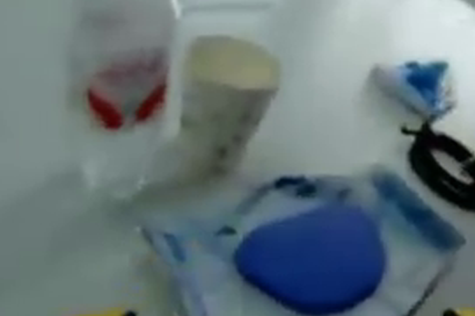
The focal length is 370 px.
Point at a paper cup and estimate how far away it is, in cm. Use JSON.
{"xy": [215, 130], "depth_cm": 24.3}
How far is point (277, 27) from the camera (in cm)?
51.7
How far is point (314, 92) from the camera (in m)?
0.407
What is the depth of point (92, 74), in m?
0.155
